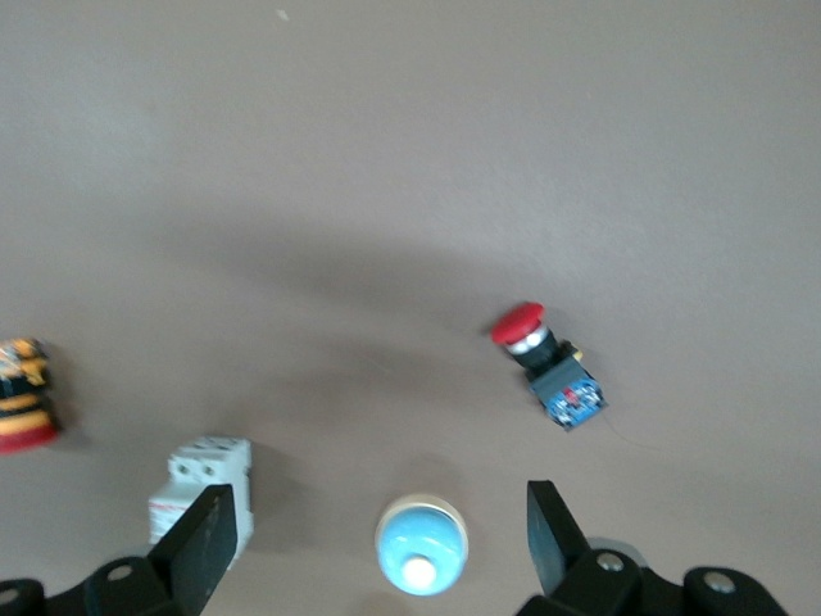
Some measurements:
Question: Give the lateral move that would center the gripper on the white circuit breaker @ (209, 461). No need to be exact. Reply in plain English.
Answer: Estimate: 0.12 m to the left.

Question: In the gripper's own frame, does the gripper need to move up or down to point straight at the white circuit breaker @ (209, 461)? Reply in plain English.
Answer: You'd move down.

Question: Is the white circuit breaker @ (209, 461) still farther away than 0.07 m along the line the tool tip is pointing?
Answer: Yes

